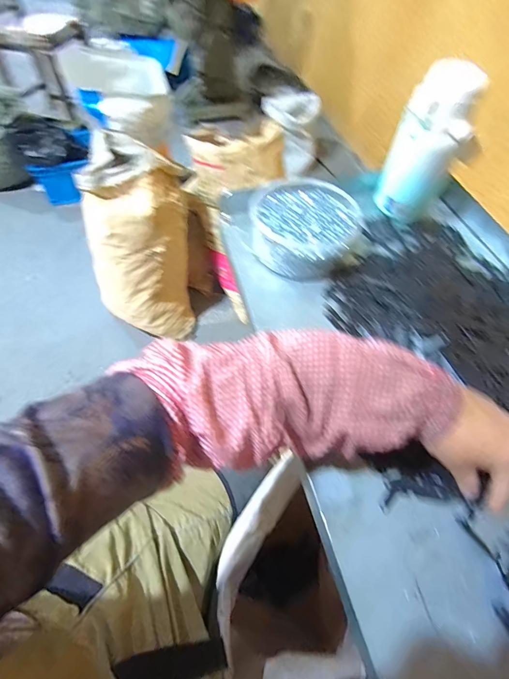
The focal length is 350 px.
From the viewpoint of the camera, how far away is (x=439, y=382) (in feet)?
0.934

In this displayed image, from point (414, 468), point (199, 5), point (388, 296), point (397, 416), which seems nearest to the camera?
point (397, 416)

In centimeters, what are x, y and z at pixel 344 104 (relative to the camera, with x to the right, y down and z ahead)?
(53.6, -139.5, 207.4)

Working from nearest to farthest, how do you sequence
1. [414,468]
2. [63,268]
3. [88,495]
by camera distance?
[88,495], [414,468], [63,268]

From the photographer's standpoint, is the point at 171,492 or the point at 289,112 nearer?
the point at 171,492

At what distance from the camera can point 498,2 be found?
142.2cm

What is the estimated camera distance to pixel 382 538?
1.054 ft

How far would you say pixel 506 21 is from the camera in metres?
1.416

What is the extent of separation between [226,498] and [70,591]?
0.800 ft

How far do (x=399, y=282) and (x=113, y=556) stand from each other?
52.7 cm

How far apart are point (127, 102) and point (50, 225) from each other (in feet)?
3.052

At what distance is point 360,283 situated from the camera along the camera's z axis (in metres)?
0.493

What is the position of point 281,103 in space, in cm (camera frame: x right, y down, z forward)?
(15.9, -137.4, 203.4)

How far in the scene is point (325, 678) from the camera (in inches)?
18.93

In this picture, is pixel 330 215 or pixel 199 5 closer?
pixel 330 215

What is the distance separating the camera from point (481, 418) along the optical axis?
0.281 metres

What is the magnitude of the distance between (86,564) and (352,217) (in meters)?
0.575

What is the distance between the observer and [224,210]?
56.3 cm

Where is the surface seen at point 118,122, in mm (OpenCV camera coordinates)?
(-471, -753, 1212)

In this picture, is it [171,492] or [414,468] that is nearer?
[414,468]

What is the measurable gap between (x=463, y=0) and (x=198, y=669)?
236.3 cm

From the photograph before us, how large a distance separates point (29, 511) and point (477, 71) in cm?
62.1

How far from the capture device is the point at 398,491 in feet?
1.125
